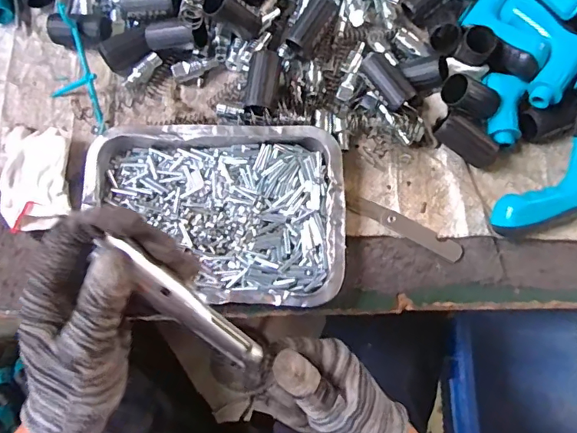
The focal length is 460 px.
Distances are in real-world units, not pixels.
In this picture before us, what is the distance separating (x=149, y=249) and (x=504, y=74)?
43.3 centimetres

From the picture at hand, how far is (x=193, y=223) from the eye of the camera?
48.0 centimetres

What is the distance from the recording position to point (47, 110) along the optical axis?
52.3 cm

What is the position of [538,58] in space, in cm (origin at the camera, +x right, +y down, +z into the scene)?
(25.9, -16.4, 47.8)

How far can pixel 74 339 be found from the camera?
0.796 feet

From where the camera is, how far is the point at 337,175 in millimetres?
472

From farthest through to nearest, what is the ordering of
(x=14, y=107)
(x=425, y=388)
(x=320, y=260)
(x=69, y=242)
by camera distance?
(x=425, y=388) > (x=14, y=107) > (x=320, y=260) > (x=69, y=242)

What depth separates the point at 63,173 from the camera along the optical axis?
476 mm

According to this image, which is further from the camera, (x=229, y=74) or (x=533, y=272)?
(x=229, y=74)

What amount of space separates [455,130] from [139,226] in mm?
344

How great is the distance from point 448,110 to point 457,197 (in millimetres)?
95

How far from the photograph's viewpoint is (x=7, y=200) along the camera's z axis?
46.2 cm

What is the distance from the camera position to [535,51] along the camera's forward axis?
0.48 m

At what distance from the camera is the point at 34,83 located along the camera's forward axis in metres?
0.54

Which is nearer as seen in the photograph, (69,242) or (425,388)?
(69,242)

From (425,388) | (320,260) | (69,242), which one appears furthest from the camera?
(425,388)

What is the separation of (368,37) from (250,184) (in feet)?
0.74

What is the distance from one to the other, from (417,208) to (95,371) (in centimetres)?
35.8

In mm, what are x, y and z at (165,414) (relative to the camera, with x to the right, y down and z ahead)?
(-149, 240, 558)

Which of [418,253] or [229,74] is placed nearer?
[418,253]

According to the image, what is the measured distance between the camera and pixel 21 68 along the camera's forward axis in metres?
0.54

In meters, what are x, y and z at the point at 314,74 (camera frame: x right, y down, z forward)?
(0.030, -0.160, 0.521)

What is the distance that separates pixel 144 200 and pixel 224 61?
18.5 cm
